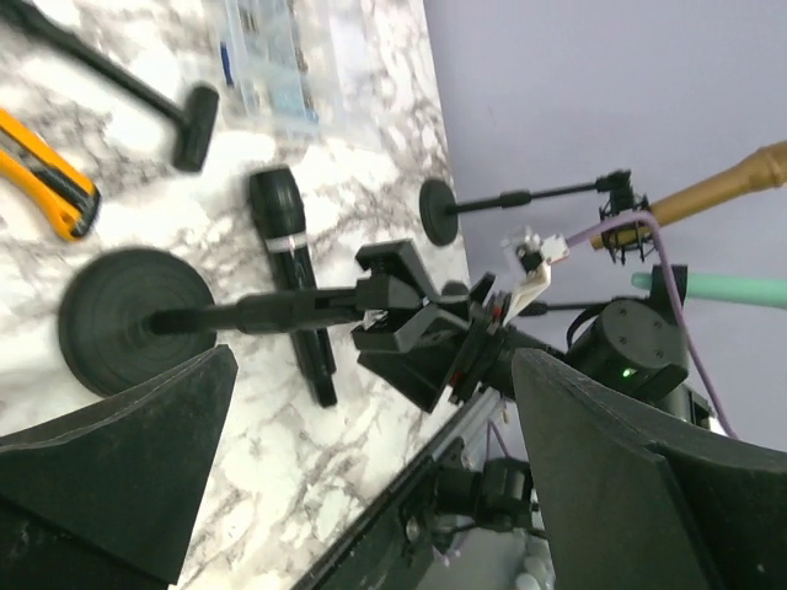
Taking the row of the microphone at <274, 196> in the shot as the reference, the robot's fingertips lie below it.
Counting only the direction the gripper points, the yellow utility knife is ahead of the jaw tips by 152 mm.
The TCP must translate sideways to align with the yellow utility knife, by 194 mm to the left.
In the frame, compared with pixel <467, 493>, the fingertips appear higher.
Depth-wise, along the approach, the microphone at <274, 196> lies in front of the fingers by 251 mm.
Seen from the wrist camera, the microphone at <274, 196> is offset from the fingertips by 98 mm to the left.
